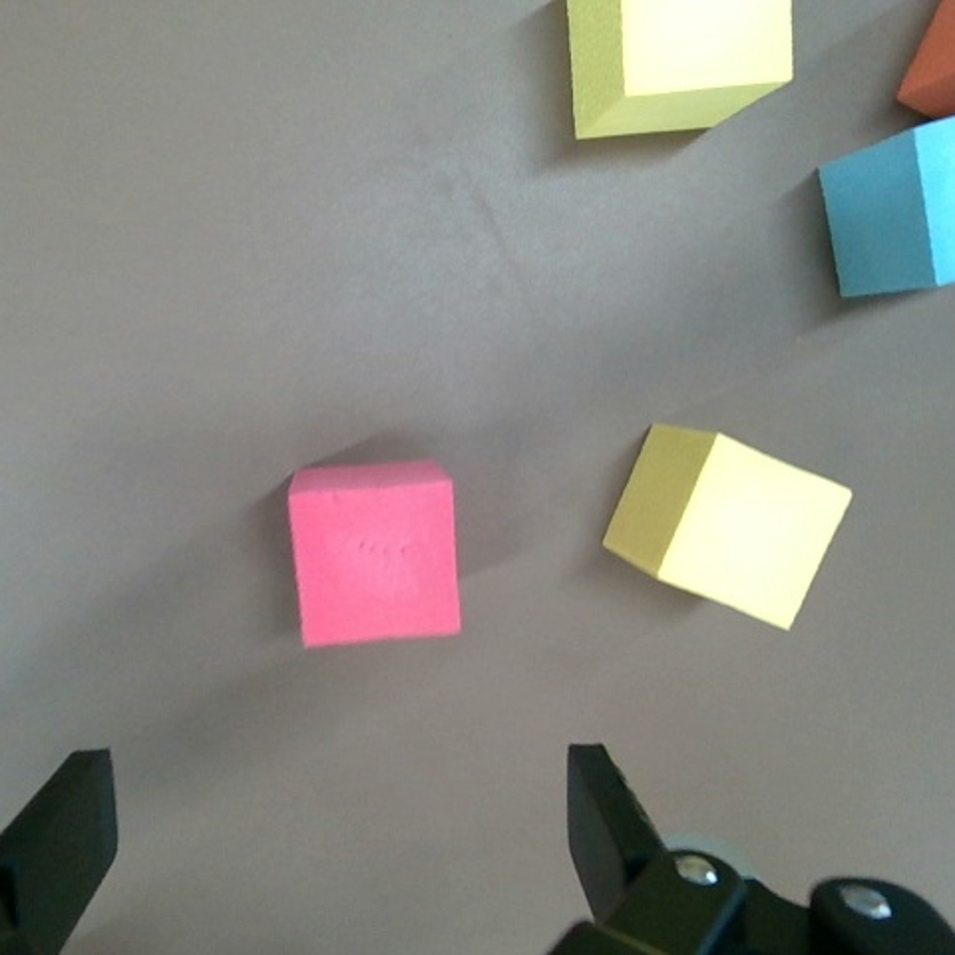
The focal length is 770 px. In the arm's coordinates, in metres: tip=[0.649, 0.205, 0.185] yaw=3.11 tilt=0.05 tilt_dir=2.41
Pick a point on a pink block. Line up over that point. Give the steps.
Pink block: at (373, 526)
Going straight down, the gripper lands at: (348, 587)
Gap right in the picture ~ 0.009 m
Gap up in the picture ~ 0.023 m
Picture right, in the arm's axes = (cos(yaw), sin(yaw)) = (cos(3.11), sin(3.11)) = (-1.000, 0.032)
Picture up, in the arm's axes = (-sin(yaw), cos(yaw)) = (-0.032, -1.000)
Move = gap right * picture right + gap up * picture up = 0.009 * (-1.000, 0.032) + 0.023 * (-0.032, -1.000) = (-0.010, -0.023) m
Target = tip + move = (0.649, 0.205) + (-0.010, -0.023) = (0.639, 0.182) m
Distance to move = sqrt((-0.010)**2 + (-0.023)**2) = 0.025 m
Lined up before the move (within 0.02 m)? 0.025 >= 0.02, so no
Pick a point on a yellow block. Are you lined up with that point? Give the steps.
Yellow block: at (727, 522)
Going straight down, the gripper lands at: (348, 587)
Gap right in the picture ~ 0.147 m
Gap up in the picture ~ 0.022 m
Picture right, in the arm's axes = (cos(yaw), sin(yaw)) = (cos(3.11), sin(3.11)) = (-1.000, 0.032)
Picture up, in the arm's axes = (-sin(yaw), cos(yaw)) = (-0.032, -1.000)
Move = gap right * picture right + gap up * picture up = 0.147 * (-1.000, 0.032) + 0.022 * (-0.032, -1.000) = (-0.148, -0.017) m
Target = tip + move = (0.649, 0.205) + (-0.148, -0.017) = (0.501, 0.188) m
Distance to move = sqrt((-0.148)**2 + (-0.017)**2) = 0.149 m
Lined up (within 0.02 m)? 0.149 >= 0.02, so no
